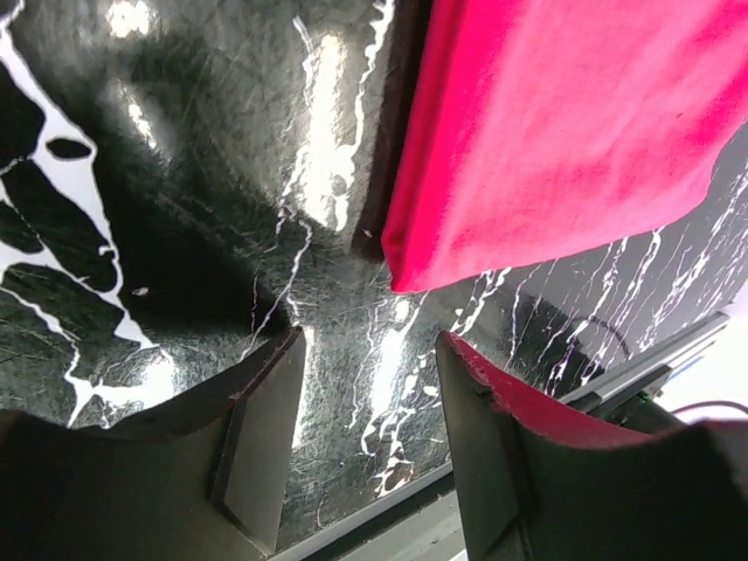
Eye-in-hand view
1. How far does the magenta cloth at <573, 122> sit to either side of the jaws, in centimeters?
7.2 centimeters to the right
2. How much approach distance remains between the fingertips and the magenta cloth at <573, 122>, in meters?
0.068 meters
